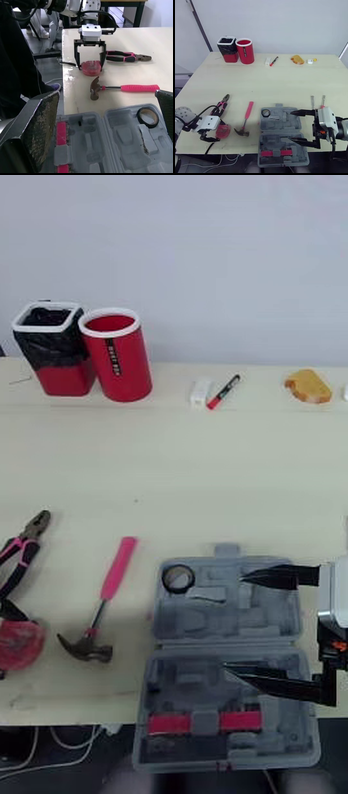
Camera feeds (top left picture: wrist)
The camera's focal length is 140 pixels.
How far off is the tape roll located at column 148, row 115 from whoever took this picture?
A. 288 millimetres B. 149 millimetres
A
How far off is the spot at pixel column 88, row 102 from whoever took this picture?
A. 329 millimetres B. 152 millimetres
A
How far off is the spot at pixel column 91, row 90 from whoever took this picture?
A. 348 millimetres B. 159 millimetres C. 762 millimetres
A
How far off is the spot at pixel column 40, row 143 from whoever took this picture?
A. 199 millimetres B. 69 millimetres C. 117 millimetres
B
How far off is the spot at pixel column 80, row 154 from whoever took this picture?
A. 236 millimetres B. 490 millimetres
A
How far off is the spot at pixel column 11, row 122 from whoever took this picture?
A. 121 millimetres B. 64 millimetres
B
